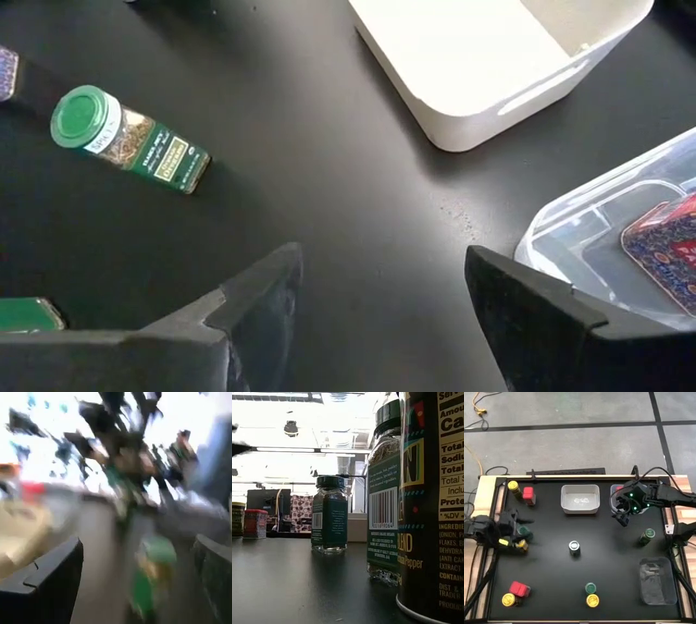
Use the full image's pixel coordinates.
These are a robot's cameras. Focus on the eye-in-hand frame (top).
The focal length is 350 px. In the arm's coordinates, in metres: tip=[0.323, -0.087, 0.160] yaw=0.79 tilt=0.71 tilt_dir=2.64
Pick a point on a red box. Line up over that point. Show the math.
Red box: at (665, 241)
Where the gripper would land: (419, 291)
Error right in the picture ≈ 0.139 m
Error up in the picture ≈ 0.023 m
Picture right, in the arm's axes = (cos(yaw), sin(yaw)) = (cos(0.79), sin(0.79)) = (0.704, 0.710)
Picture up, in the arm's axes = (-sin(yaw), cos(yaw)) = (-0.710, 0.704)
Move = error right × picture right + error up × picture up = 0.139 × (0.704, 0.710) + 0.023 × (-0.710, 0.704) = (0.082, 0.115) m
Target = tip + move = (0.323, -0.087) + (0.082, 0.115) = (0.405, 0.028) m
Distance to move = √(0.082² + 0.115²) = 0.141 m
Lined up already (within 0.02 m)? 0.141 ≥ 0.02, so no
